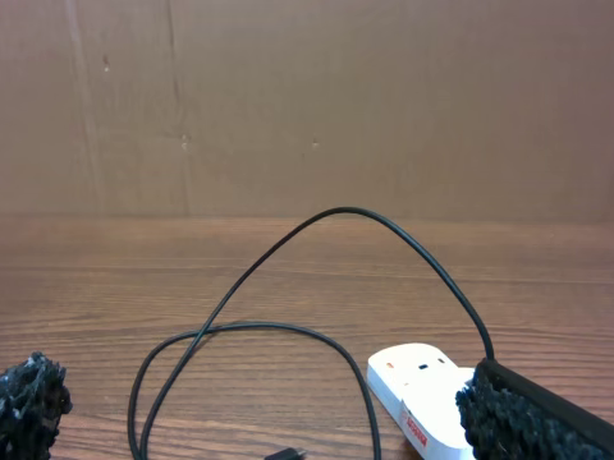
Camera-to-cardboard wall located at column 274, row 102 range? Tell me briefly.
Maybe 57.2cm.
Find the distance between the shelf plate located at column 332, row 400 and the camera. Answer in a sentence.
I can't spot any shelf plate.
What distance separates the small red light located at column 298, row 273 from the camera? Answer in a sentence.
I don't see a small red light.
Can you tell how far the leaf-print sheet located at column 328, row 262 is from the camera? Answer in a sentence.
I don't see the leaf-print sheet anywhere in the frame.
